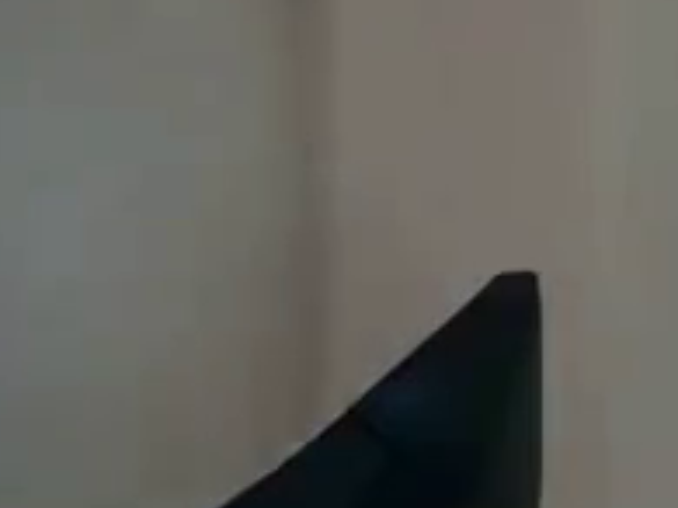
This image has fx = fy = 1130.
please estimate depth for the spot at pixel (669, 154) 180 mm
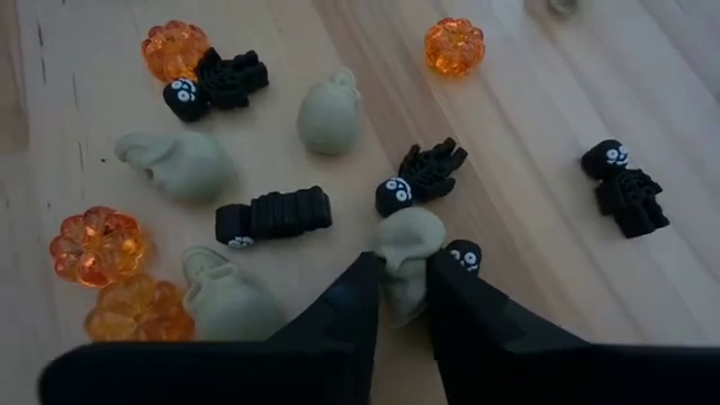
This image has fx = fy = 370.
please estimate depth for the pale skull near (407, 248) 105 mm
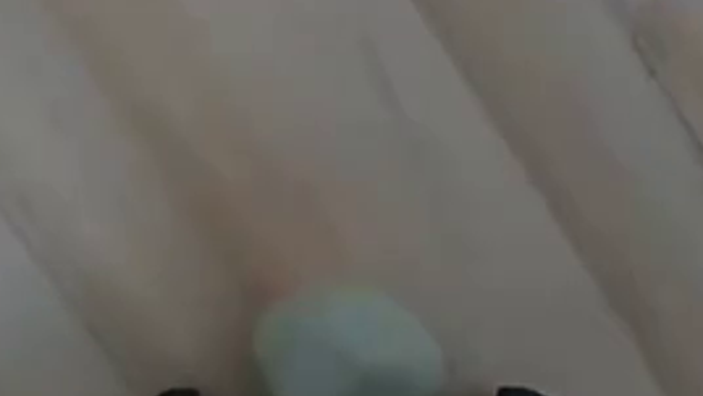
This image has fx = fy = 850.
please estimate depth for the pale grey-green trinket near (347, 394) 108 mm
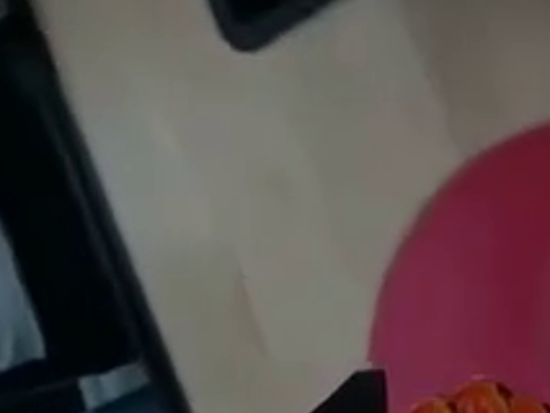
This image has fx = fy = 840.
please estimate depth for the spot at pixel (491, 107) 177 mm
